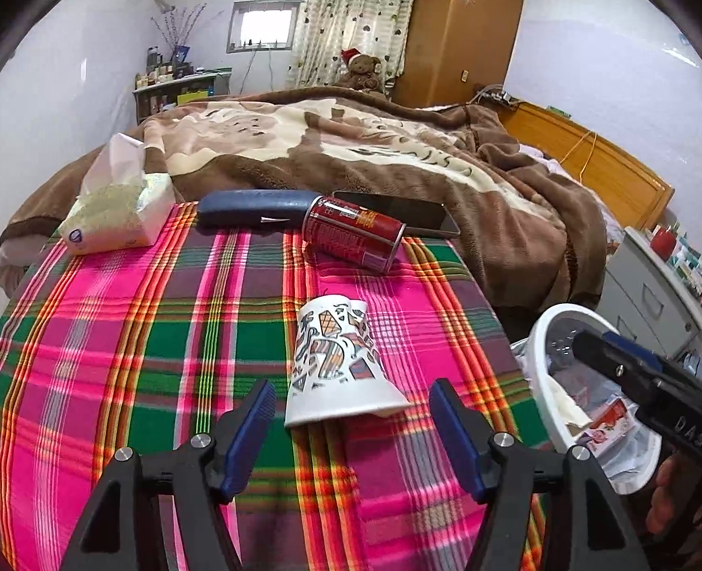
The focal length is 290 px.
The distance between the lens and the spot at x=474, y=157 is 923 mm.
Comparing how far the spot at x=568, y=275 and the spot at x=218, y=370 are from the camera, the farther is the spot at x=568, y=275.
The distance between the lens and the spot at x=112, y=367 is 154 mm.
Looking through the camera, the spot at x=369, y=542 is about 107 mm away.
